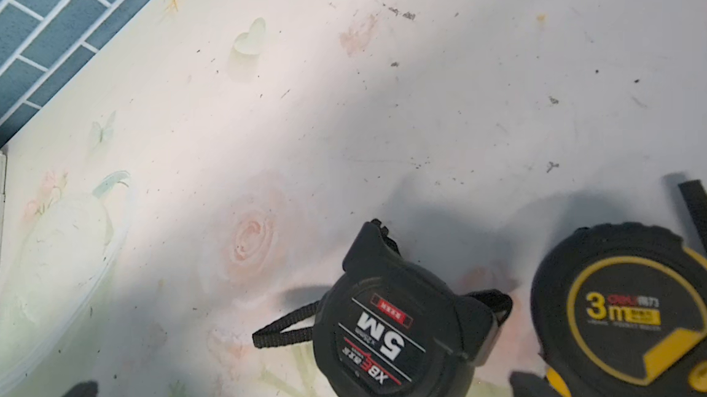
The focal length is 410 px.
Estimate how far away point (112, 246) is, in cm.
36.6
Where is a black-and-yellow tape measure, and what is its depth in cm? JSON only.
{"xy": [642, 312], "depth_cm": 13.9}
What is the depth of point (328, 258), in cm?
24.9
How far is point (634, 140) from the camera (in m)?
0.184
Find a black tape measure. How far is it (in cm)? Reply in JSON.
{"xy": [401, 337], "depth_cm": 17.2}
